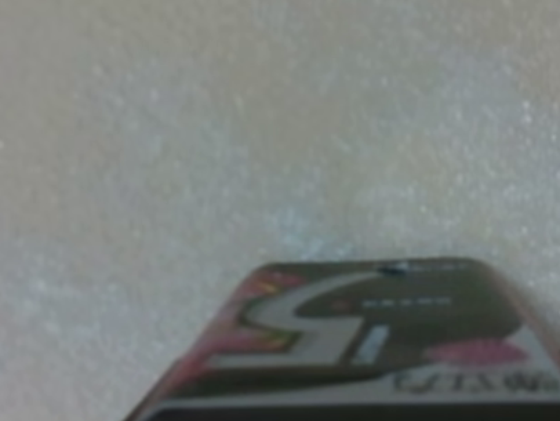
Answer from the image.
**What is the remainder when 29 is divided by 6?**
The remainder is 5.

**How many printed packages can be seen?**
Just one

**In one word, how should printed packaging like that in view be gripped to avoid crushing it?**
Gently

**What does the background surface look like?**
It is a pale, greyish surface with a speckled, slightly sparkly look.

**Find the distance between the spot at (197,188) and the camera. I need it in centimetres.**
13.5 cm

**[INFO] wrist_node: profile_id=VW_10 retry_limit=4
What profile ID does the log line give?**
VW_10

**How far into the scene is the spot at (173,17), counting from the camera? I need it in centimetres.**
13.1 cm

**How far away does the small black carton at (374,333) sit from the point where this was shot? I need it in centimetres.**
10.3 cm

